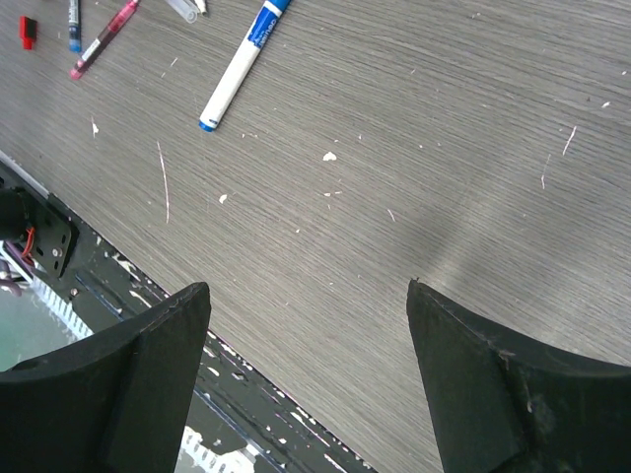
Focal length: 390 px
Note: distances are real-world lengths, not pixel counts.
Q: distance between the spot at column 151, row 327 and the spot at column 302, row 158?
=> It's about 226 millimetres.
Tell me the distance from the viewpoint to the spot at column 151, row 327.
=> It's 97 millimetres away.
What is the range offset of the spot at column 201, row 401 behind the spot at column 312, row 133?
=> Around 69 millimetres, I think.
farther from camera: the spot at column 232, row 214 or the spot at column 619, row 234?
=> The spot at column 232, row 214 is more distant.
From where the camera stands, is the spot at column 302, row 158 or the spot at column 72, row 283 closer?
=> Should be the spot at column 302, row 158.
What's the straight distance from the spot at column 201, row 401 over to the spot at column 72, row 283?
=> 216 millimetres
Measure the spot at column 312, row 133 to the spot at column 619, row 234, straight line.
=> It comes to 208 millimetres.
